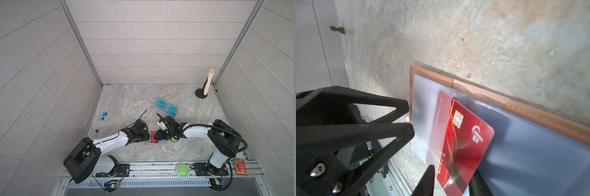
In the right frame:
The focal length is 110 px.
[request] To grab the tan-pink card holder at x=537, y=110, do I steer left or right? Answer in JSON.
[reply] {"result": "right"}
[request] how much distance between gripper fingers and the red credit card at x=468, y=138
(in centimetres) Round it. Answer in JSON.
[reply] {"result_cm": 4}
